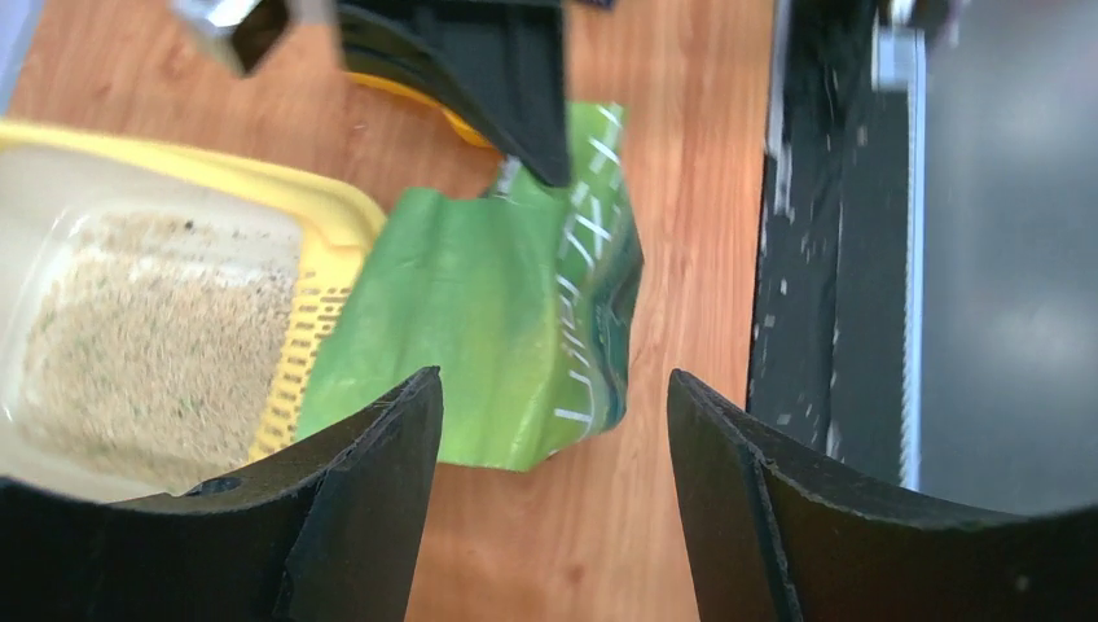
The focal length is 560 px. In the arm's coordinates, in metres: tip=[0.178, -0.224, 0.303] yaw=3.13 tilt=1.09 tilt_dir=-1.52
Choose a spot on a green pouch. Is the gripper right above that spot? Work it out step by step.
Green pouch: pixel (493, 294)
Spot straight below the gripper: (582, 401)
Gap right in the image ≈ -0.038 m
Gap up in the image ≈ 0.046 m
Image right, in the arm's axes = (cos(yaw), sin(yaw)) = (cos(3.13), sin(3.13)) = (-1.000, 0.012)
Image up, in the arm's axes = (-sin(yaw), cos(yaw)) = (-0.012, -1.000)
Move = gap right × image right + gap up × image up = -0.038 × (-1.000, 0.012) + 0.046 × (-0.012, -1.000) = (0.037, -0.046) m
Target = tip + move = (0.178, -0.224) + (0.037, -0.046) = (0.215, -0.270) m
Length of the move = √(0.037² + (-0.046)²) = 0.059 m
Lined up (within 0.02 m)? 0.059 ≥ 0.02, so no
